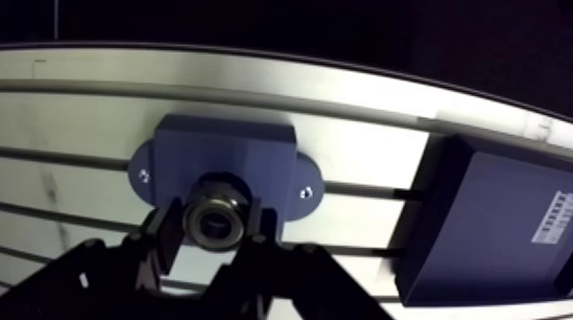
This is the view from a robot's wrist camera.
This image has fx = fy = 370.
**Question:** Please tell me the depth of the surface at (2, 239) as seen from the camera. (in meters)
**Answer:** Roughly 0.241 m.

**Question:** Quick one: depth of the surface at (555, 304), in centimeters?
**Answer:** It's 30.9 cm away.

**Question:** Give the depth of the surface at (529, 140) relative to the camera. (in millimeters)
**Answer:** The depth is 219 mm.

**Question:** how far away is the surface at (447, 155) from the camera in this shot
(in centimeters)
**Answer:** Its depth is about 21.2 cm.

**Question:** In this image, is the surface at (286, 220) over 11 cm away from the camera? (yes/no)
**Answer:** yes

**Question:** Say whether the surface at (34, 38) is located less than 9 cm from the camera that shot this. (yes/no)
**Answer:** no

